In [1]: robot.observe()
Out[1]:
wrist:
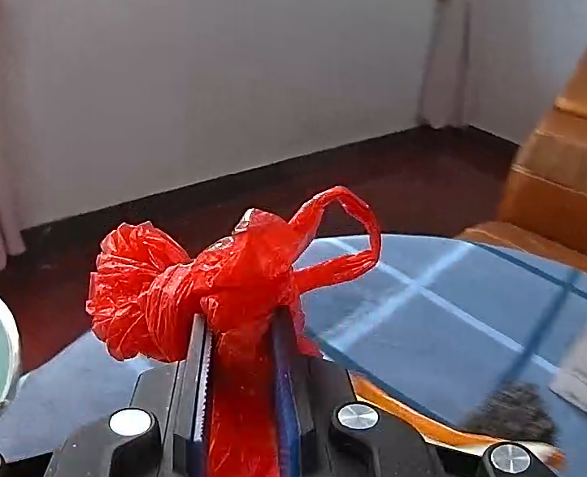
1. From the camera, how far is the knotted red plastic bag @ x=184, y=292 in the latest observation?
12 centimetres
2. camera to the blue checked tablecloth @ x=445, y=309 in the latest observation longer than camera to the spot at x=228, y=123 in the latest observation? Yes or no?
no
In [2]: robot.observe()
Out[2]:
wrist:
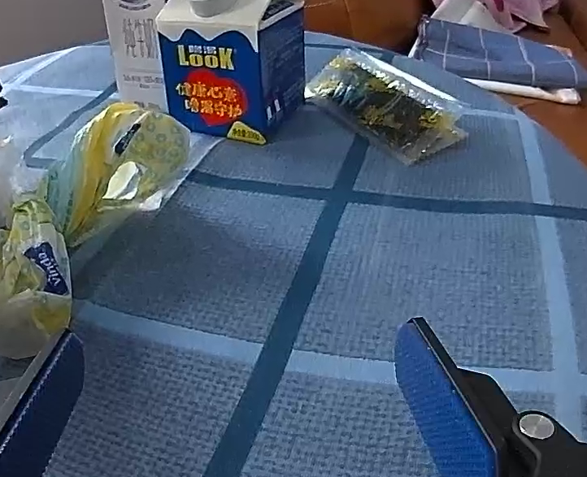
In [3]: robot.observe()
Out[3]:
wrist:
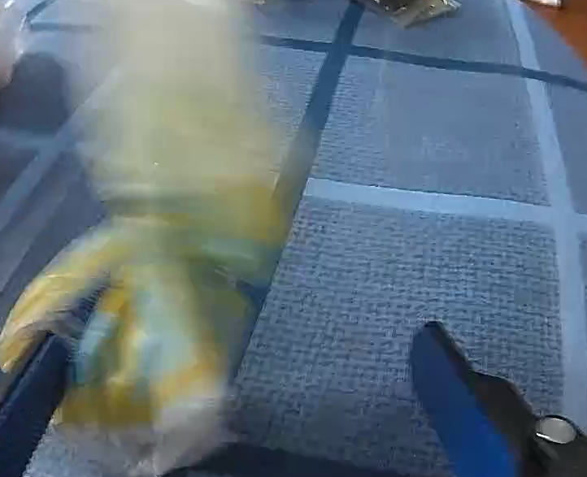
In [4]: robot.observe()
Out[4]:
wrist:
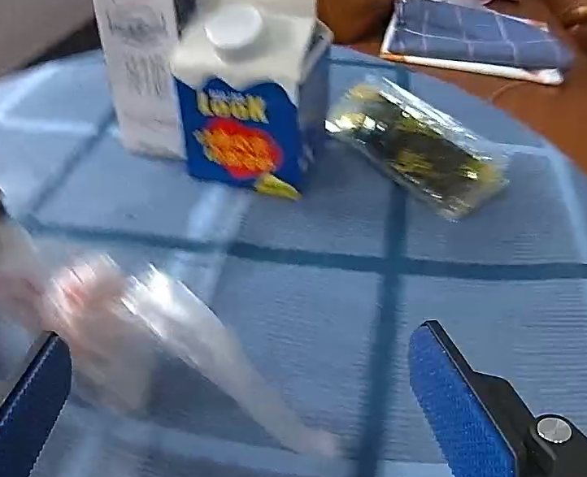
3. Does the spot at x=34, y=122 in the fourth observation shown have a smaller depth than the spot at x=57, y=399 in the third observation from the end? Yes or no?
no
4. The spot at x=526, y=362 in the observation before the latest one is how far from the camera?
14 centimetres
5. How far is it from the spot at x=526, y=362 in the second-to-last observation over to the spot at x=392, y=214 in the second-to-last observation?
7 centimetres
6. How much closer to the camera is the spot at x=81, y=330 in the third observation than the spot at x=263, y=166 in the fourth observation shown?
18 centimetres
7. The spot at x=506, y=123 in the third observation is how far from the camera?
21 centimetres
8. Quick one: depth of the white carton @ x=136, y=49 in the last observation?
27 centimetres
